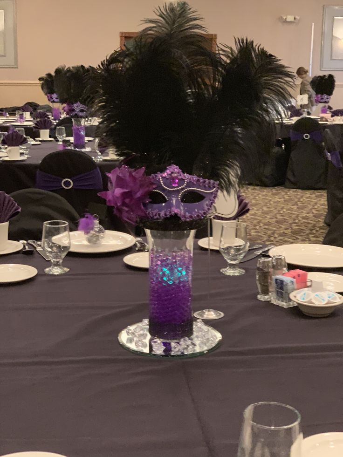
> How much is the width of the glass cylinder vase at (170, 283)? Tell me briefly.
0.10 m wide.
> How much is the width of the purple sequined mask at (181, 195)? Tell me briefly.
0.15 m wide.
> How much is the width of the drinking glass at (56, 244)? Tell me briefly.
0.08 m wide.
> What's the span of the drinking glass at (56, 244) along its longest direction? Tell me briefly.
around 0.16 m
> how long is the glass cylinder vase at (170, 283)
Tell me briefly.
0.25 m or so.
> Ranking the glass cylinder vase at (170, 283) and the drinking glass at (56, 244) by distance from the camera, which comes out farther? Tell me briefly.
My answer is the drinking glass.
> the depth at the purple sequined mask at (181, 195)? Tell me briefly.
Approximately 2.03 m.
